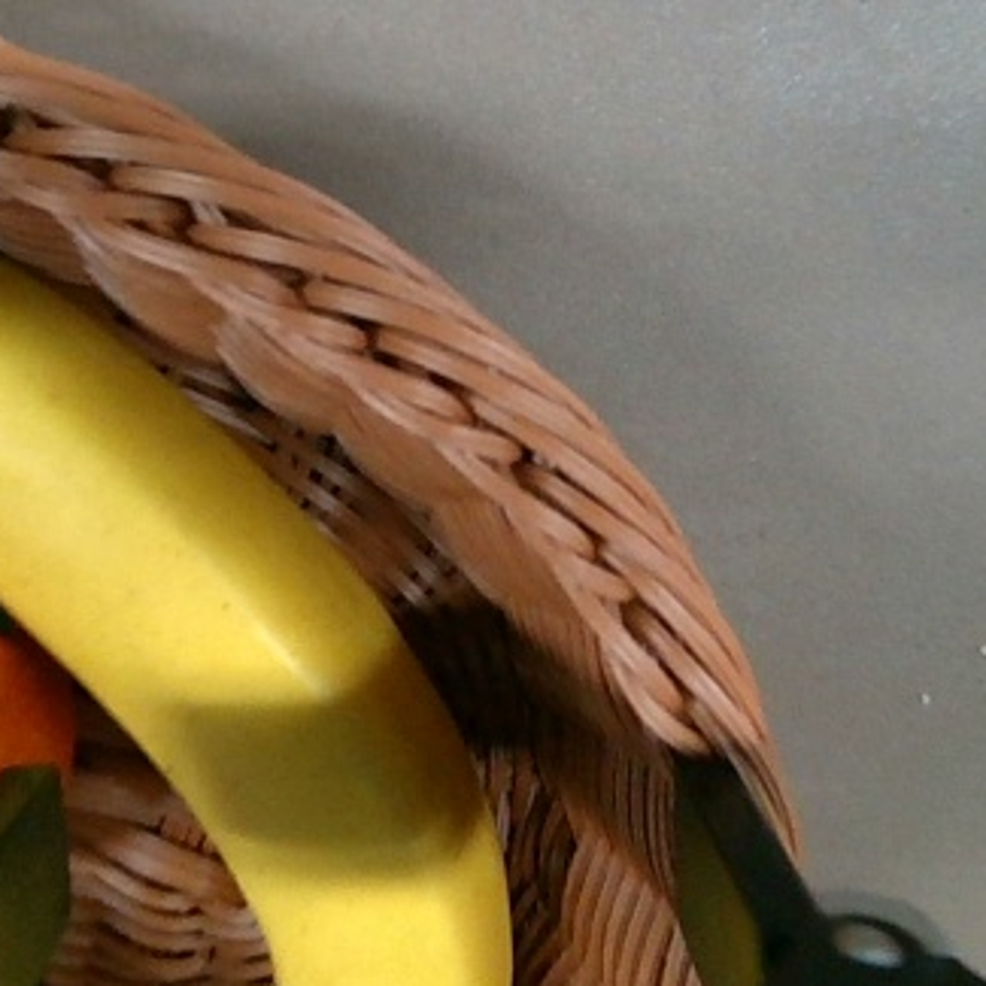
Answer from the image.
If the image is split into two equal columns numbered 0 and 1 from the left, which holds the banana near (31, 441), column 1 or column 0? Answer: column 0
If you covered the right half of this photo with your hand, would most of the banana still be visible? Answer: yes
